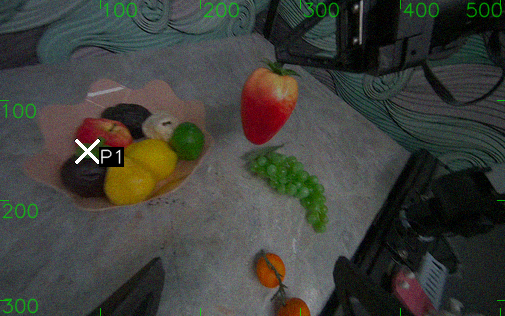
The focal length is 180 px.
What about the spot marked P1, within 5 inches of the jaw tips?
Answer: nope
